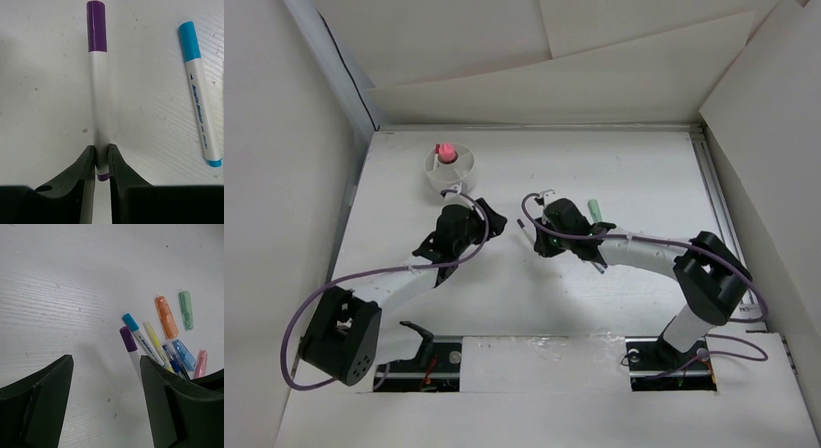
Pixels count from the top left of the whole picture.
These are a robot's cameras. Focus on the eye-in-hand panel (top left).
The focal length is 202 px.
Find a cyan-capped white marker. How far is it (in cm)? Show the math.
Pixel: (199, 91)
Edge pixels: (185, 22), (214, 166)
Apparent span = √((214 - 185)² + (166 - 22)²) = 147 px
True span ≈ 12.2 cm
Distance = focal length × true span / apparent span = 202 × 12.2 / 147 = 16.8 cm
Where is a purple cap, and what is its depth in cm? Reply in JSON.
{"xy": [97, 30], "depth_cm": 12.7}
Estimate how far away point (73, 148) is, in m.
0.212
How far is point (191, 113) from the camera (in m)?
0.176
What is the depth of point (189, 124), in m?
0.177
